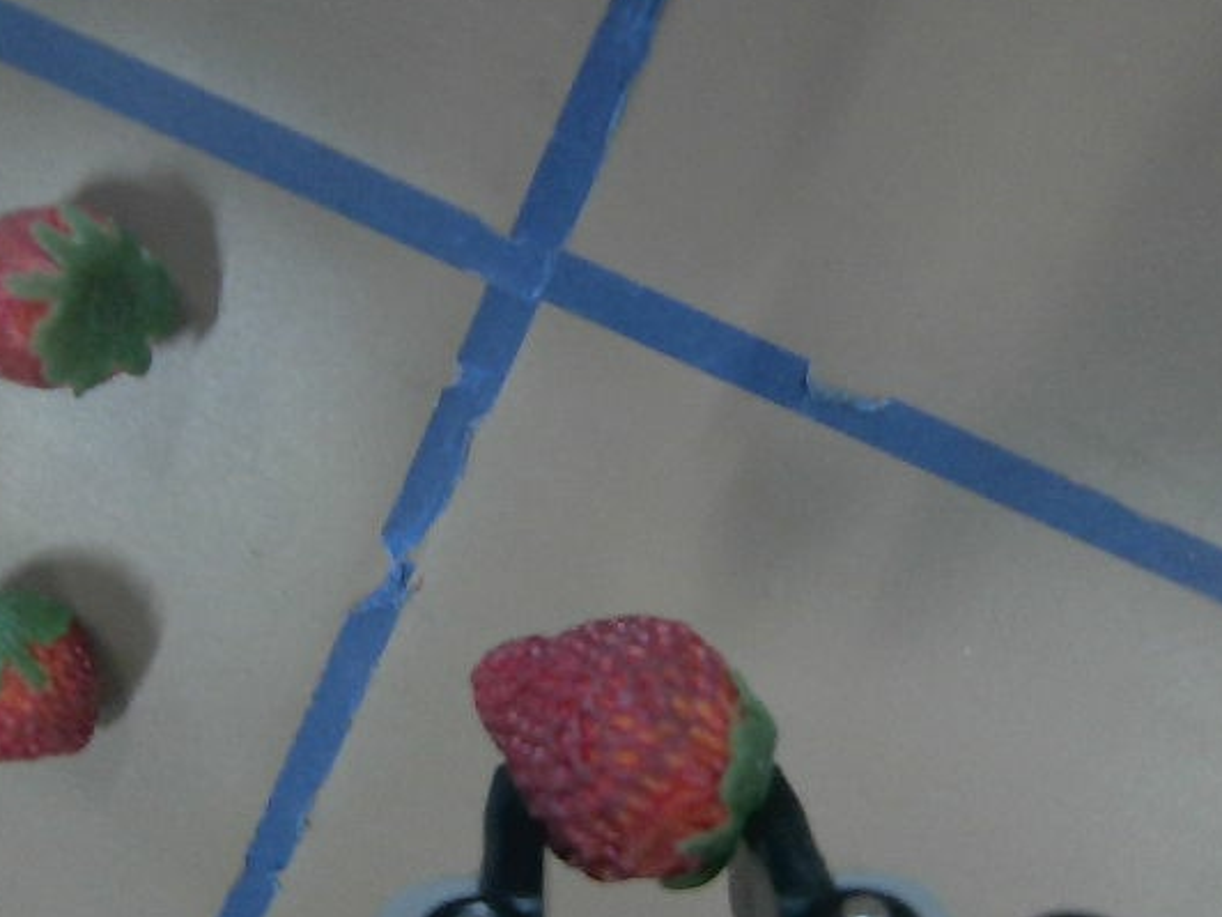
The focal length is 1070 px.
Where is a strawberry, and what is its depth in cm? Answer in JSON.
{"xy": [632, 741], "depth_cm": 12.1}
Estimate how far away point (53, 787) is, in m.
0.23
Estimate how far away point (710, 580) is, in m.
0.21
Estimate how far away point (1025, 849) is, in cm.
22.7
